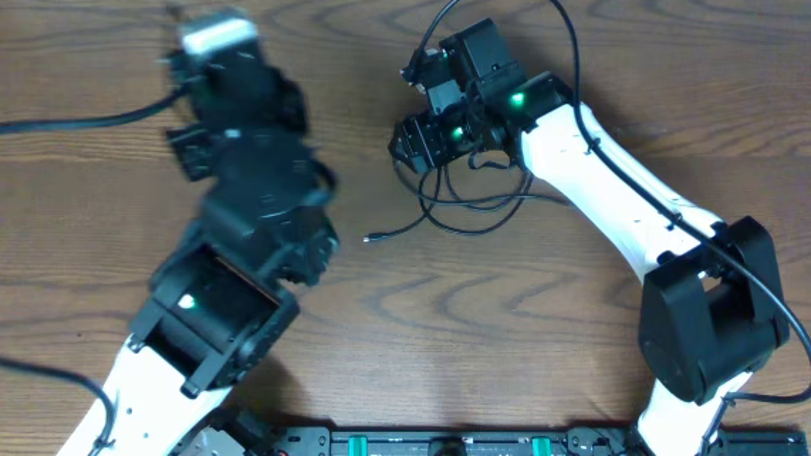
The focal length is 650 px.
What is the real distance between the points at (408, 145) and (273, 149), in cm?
39.9
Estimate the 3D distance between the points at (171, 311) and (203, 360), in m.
0.04
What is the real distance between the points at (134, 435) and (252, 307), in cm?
10.3
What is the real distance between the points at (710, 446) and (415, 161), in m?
0.43
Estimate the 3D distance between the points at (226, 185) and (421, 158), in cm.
42.9
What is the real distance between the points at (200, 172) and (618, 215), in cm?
32.1
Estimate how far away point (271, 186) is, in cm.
35.8
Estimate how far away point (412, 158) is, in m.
0.76
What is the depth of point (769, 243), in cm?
45.2
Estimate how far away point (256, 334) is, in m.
0.41
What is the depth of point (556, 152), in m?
0.55
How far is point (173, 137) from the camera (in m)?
0.44
